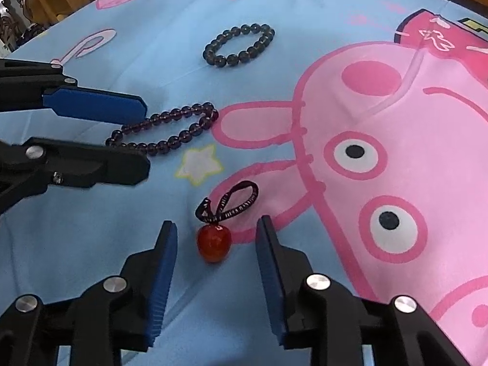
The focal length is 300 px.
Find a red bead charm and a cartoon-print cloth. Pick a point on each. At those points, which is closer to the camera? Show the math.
Red bead charm: pixel (213, 244), depth ~ 11.8 cm
Cartoon-print cloth: pixel (309, 10), depth ~ 27.6 cm
Comparison: 11.8 < 27.6
Closer: red bead charm
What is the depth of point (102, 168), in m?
0.116
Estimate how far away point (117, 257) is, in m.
0.132
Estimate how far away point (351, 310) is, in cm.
6.3
